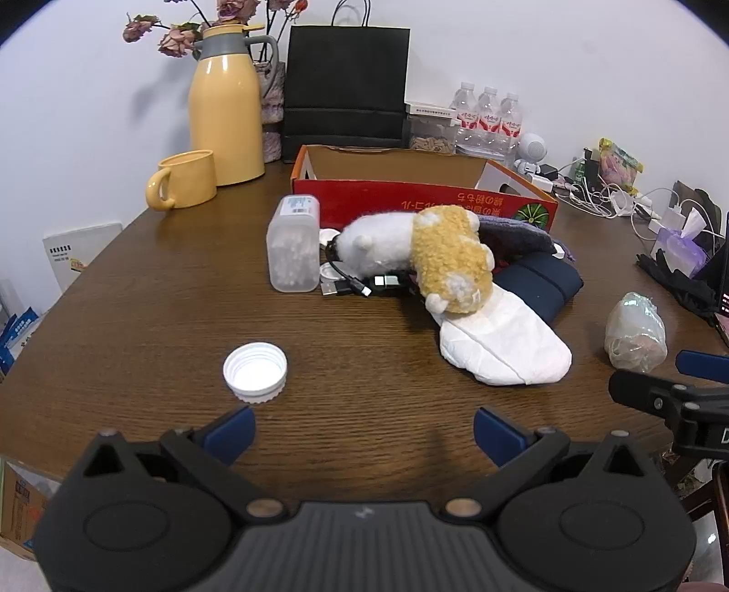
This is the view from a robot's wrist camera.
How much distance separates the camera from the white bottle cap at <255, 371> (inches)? 7.9 inches
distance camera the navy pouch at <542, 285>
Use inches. 11.0 inches
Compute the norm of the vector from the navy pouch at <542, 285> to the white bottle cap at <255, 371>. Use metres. 0.251 metres
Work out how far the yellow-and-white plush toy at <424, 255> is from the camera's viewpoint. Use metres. 0.237 metres
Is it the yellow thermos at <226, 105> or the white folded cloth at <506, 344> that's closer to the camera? the white folded cloth
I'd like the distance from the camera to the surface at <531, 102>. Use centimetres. 66.9 centimetres
